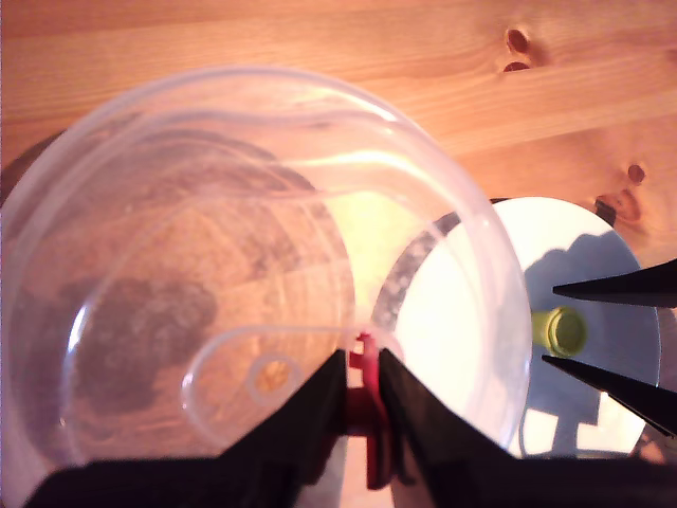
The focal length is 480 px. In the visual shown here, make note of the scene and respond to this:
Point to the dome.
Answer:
[244, 265]

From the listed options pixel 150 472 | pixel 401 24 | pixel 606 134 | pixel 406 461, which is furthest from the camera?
pixel 606 134

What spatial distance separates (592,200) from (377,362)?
0.28 m

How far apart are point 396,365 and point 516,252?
0.700 feet

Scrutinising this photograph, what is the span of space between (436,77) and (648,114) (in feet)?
0.58

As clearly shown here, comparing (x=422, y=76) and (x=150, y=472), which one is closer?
(x=150, y=472)

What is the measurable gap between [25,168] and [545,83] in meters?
0.31

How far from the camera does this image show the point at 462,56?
0.31 meters

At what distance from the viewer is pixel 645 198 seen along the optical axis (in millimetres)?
355

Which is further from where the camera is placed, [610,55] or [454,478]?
[610,55]

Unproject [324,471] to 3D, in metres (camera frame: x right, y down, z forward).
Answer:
(-0.005, 0.041, 0.095)

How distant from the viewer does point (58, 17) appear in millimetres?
235

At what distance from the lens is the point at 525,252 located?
309 mm

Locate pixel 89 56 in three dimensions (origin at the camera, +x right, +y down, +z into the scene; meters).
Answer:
(-0.130, -0.103, 0.240)

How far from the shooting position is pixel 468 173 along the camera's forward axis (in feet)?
1.01

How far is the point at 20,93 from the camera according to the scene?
0.756ft

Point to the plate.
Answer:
(465,316)

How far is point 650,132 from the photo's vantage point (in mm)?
355

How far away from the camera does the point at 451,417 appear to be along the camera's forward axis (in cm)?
9.2
